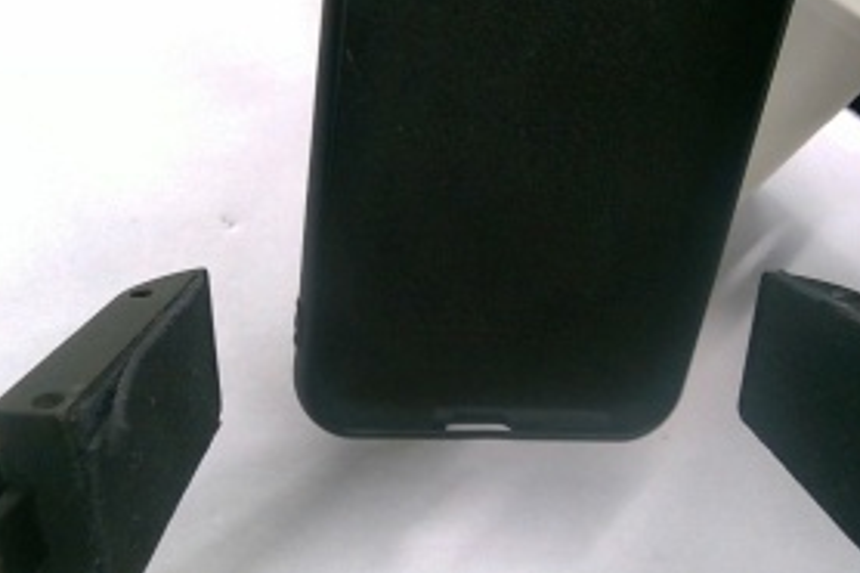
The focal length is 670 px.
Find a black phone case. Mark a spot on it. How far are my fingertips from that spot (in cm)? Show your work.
Where the fingertips would meet: at (472, 336), depth ≈ 11.2 cm
Black phone case: at (549, 57), depth ≈ 10.5 cm
Ahead = object depth − fingertip depth = 10.5 − 11.2 = -0.7 cm
Right of the fingertips ≈ 1.1 cm
Down from the fingertips ≈ -4.4 cm
Straight-line distance = √(ahead² + right² + down²) = √((-0.7)² + 1.1² + (-4.4)²) = 4.6 cm
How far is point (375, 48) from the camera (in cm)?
10.1
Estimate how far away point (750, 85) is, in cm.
11.0
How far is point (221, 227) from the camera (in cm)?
18.9
